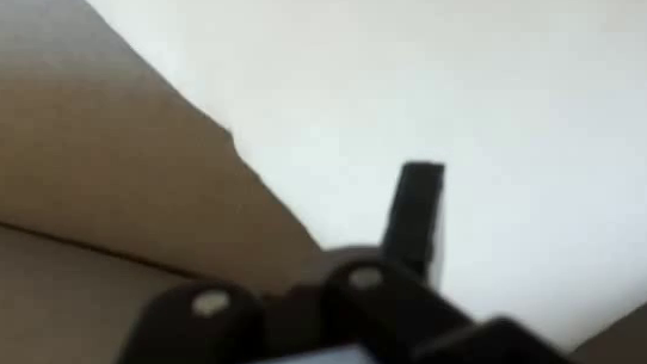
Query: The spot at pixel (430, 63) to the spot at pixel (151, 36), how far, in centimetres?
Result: 12.1 cm.
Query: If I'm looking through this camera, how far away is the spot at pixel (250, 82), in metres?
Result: 0.329 m.
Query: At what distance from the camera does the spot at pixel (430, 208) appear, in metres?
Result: 0.138 m.
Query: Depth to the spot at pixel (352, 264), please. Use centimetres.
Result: 11.9 cm.
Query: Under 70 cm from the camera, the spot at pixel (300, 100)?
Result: Yes.
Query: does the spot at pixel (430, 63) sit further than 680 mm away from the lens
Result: No.
